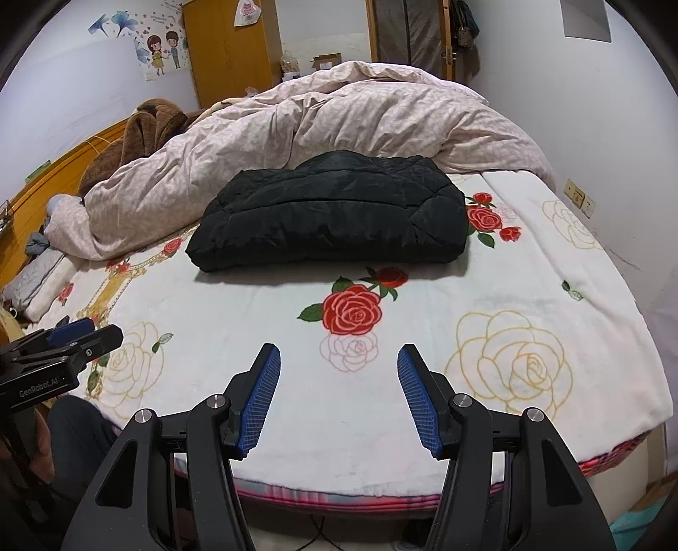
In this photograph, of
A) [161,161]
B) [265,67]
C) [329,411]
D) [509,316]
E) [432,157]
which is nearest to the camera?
[329,411]

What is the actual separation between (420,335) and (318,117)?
0.611 m

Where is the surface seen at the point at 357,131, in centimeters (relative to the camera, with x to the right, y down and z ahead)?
(5.2, -40.0, 59.7)

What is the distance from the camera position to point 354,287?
0.401 metres

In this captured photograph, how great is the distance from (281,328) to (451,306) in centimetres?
24.7

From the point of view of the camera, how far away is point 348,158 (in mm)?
458

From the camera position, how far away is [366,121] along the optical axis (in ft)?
1.926

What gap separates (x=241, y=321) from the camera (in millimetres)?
382

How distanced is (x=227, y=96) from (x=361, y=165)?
8.025 ft

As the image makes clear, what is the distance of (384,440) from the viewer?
0.246 metres

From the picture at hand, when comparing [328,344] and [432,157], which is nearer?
[328,344]

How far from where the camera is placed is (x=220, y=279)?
0.455 metres

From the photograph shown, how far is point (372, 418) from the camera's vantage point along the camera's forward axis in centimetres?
26.5

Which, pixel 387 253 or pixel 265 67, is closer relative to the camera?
pixel 387 253

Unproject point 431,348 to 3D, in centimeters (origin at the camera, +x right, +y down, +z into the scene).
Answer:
(12.1, 8.2, 31.2)

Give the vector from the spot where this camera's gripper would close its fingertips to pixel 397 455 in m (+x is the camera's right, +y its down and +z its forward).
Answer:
(0.064, 0.149, 0.103)

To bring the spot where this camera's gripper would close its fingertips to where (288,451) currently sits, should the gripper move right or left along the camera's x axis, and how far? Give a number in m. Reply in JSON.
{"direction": "left", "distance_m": 0.056}

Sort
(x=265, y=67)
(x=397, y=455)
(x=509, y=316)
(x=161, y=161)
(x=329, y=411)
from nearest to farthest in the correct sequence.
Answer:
(x=397, y=455)
(x=329, y=411)
(x=509, y=316)
(x=161, y=161)
(x=265, y=67)

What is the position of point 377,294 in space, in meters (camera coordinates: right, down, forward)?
(0.060, 0.015, 0.385)

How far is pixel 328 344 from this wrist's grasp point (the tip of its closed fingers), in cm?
21.4

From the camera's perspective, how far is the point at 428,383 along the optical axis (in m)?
0.086

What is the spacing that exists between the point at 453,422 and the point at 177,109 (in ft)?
3.293

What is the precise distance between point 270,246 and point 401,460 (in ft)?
1.132

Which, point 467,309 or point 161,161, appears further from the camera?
point 161,161

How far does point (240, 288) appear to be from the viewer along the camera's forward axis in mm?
432

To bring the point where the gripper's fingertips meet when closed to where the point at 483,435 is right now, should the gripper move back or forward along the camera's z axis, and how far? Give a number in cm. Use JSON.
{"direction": "back", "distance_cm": 7.1}

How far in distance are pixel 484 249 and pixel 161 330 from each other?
59.8 centimetres
